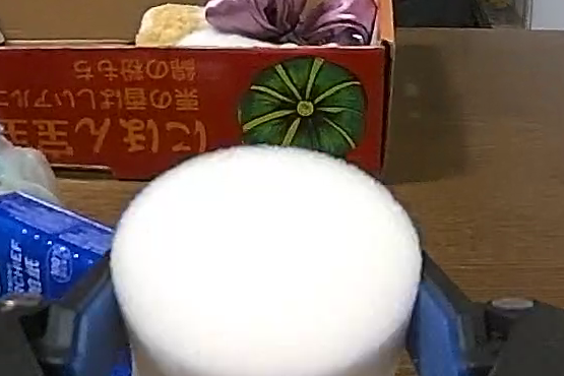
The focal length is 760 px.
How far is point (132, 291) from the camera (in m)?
0.115
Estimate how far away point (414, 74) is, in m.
0.506
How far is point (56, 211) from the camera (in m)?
0.235
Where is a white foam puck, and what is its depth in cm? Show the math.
Location: (263, 297)
Endpoints: (117, 300), (416, 300)
Apparent span = 416 − 117 = 299 px
Real span ≈ 4.7 cm
Distance = focal length × real span / apparent span = 760 × 4.7 / 299 = 11.9 cm
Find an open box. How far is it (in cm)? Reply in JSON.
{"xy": [103, 103], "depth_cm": 35.5}
